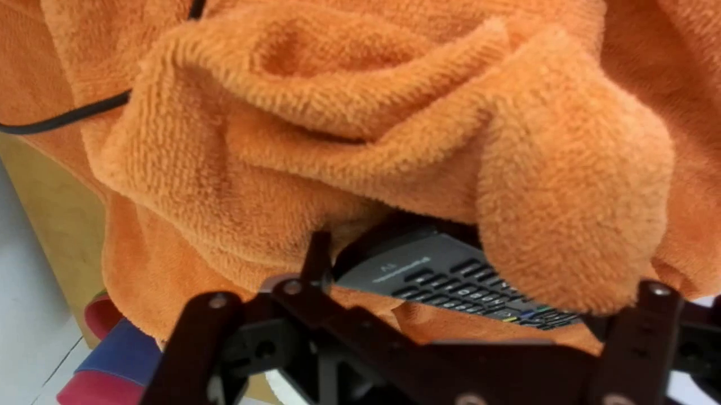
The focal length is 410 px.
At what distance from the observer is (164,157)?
0.416ft

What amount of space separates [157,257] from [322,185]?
15.5 cm

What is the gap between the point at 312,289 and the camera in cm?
11.7

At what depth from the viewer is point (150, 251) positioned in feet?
0.828

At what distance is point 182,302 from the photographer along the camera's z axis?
233 millimetres

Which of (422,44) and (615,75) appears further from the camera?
(615,75)

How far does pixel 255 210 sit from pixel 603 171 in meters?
0.105

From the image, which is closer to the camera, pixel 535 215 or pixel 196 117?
pixel 535 215

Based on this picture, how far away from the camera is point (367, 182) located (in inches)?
4.38

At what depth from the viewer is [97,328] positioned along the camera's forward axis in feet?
1.141

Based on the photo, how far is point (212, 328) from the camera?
0.098 meters

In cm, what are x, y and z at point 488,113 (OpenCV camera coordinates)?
(2.9, -2.1, 9.5)

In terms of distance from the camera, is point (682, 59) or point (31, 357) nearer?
point (682, 59)

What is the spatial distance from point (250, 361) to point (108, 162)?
8.0 cm

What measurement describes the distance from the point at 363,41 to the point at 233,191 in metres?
0.066

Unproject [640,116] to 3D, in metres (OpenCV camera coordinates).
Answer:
(0.063, -0.020, 0.094)

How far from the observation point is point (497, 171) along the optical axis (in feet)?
0.327

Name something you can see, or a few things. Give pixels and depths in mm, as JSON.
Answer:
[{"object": "orange towel", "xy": [350, 124], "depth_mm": 106}, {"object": "dark remote", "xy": [417, 275], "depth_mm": 151}]
